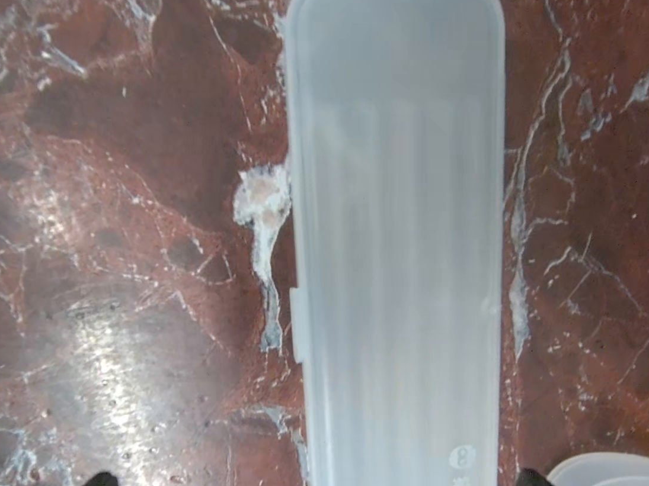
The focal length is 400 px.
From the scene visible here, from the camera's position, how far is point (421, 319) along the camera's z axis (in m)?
0.14

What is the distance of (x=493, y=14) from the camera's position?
0.444ft

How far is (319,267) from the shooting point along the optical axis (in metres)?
0.14

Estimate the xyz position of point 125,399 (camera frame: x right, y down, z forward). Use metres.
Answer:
(-0.076, 0.056, 0.147)

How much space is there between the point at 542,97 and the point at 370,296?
0.329 feet

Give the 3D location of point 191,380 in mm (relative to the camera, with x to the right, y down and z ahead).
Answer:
(-51, 50, 150)

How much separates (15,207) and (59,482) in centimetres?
9.8

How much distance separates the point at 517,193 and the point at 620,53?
0.07 meters

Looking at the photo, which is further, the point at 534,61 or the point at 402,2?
the point at 534,61

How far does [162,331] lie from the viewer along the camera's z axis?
0.15 meters

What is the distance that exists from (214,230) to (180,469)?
0.09 m

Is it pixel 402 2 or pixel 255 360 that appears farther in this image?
pixel 255 360

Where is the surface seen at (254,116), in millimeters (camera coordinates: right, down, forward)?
(-25, -42, 143)

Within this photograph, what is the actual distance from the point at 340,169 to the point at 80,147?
8.9 centimetres

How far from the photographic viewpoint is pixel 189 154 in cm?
14.1

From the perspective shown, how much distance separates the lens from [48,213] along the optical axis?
0.14 meters

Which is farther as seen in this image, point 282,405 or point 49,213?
point 282,405

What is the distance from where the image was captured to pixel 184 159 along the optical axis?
141mm

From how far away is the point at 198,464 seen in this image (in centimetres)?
15.4

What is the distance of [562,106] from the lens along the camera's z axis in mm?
161

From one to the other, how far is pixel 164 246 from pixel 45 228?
0.04 meters
